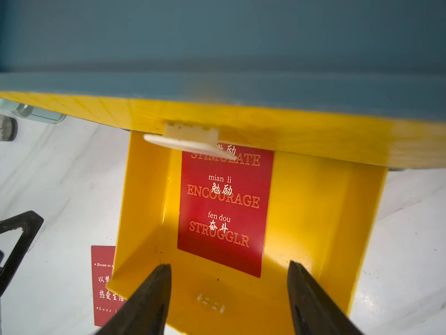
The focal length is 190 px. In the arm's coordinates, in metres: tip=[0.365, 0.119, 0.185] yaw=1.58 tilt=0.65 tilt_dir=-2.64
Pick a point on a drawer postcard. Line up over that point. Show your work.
Drawer postcard: at (223, 209)
Spot straight below the gripper: (262, 233)
Gap right in the picture ~ -0.039 m
Gap up in the picture ~ 0.019 m
Picture right, in the arm's axes = (cos(yaw), sin(yaw)) = (cos(1.58), sin(1.58)) = (-0.009, 1.000)
Picture up, in the arm's axes = (-sin(yaw), cos(yaw)) = (-1.000, -0.009)
Move = gap right * picture right + gap up * picture up = -0.039 * (-0.009, 1.000) + 0.019 * (-1.000, -0.009) = (-0.019, -0.039) m
Target = tip + move = (0.365, 0.119) + (-0.019, -0.039) = (0.346, 0.080) m
Distance to move = sqrt((-0.019)**2 + (-0.039)**2) = 0.043 m
Lined up before moving (within 0.02 m)? 0.043 >= 0.02, so no
